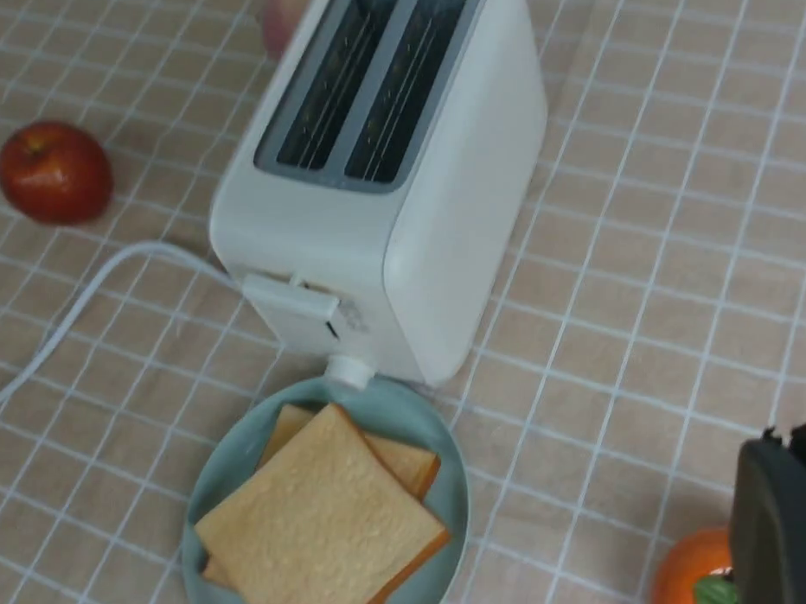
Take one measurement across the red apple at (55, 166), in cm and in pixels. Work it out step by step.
Real size ≈ 8.1 cm
Edges: (55, 121), (55, 224)
Size in pixels = 224 − 121 = 103 px
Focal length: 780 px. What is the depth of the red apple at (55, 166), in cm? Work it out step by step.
Depth = focal length × real size ÷ size in pixels = 780 × 8.1 ÷ 103 = 61.3 cm
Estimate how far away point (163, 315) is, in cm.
61.3
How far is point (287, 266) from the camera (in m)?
0.412
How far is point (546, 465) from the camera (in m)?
0.512
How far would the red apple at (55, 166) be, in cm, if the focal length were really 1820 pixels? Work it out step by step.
Depth = focal length × real size ÷ size in pixels = 1820 × 8.1 ÷ 103 = 143.1 cm
